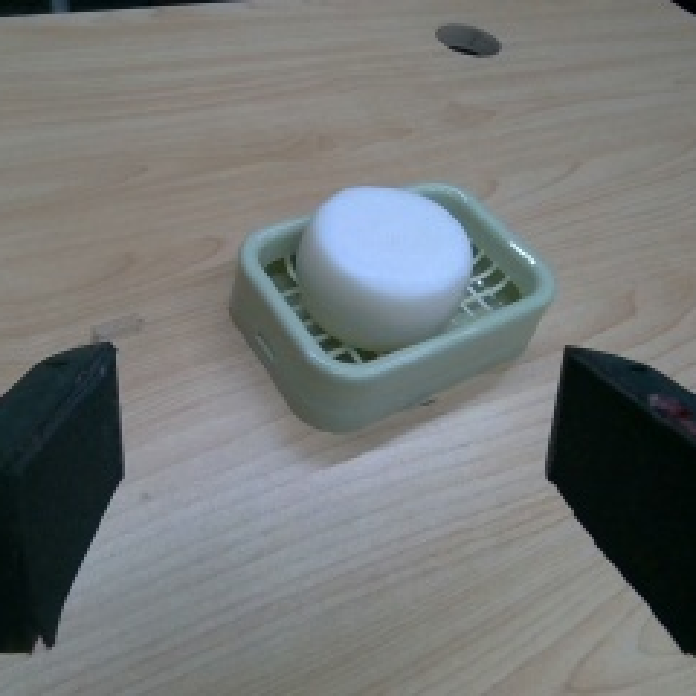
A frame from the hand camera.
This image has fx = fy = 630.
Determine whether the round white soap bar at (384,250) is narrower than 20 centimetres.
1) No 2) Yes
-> 2) Yes
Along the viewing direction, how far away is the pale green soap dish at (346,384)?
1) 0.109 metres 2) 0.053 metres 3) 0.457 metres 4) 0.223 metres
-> 4) 0.223 metres
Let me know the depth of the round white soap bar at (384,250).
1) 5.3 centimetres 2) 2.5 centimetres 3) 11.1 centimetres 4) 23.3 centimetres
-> 4) 23.3 centimetres
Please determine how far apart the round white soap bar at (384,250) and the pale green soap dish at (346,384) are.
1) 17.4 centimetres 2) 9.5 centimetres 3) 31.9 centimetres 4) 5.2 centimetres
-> 4) 5.2 centimetres
